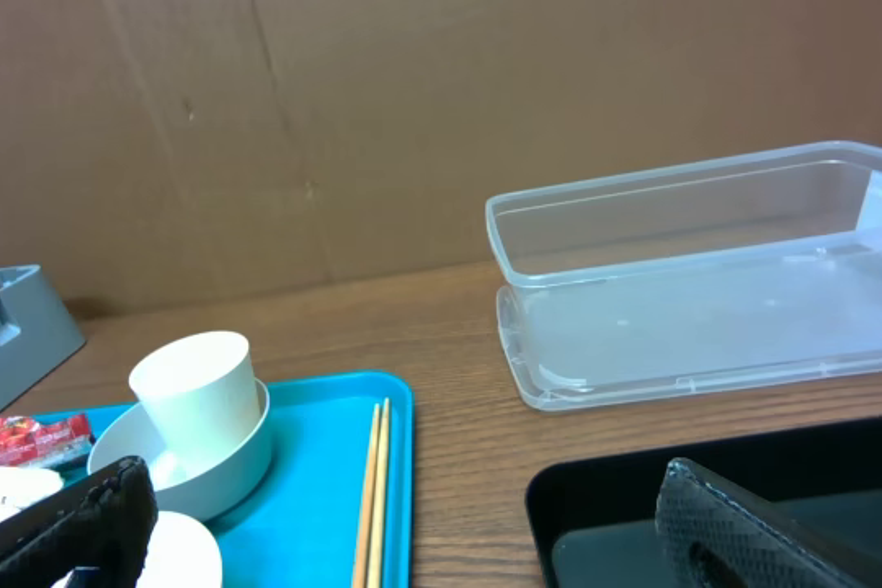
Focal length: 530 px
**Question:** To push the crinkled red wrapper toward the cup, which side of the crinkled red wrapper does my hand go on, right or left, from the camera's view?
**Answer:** Left.

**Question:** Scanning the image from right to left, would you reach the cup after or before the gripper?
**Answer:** After.

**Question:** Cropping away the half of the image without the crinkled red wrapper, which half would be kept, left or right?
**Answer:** Left.

